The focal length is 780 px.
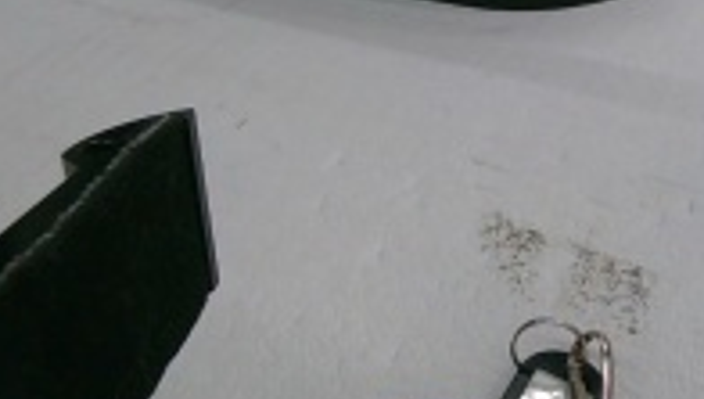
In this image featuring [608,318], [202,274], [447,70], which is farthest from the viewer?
[447,70]

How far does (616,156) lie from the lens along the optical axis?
230 mm

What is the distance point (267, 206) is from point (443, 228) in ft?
0.182

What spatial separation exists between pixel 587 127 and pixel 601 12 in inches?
2.67

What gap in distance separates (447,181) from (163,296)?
0.157 meters

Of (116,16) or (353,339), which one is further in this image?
(116,16)

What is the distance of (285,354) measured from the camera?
0.206 m

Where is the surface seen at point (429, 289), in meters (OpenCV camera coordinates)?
(0.021, 0.024, 0.210)

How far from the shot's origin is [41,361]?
70 mm

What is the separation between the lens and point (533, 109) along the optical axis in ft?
0.829

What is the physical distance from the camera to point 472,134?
0.818 ft

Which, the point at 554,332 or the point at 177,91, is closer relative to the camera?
the point at 554,332

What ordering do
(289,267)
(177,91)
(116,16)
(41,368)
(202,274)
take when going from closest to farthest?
(41,368) < (202,274) < (289,267) < (177,91) < (116,16)

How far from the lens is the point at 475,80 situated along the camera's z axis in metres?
0.269

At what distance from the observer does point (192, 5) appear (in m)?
0.340

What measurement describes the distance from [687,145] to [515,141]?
54 millimetres

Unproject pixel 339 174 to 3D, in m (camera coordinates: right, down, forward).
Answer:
(-0.003, -0.008, 0.249)

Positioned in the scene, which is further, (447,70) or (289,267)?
(447,70)

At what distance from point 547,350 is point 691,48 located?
0.442ft

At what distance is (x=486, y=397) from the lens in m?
0.185

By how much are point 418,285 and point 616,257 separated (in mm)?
54

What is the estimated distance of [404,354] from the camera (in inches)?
7.80

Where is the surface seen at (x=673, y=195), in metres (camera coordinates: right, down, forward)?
(0.092, 0.000, 0.214)
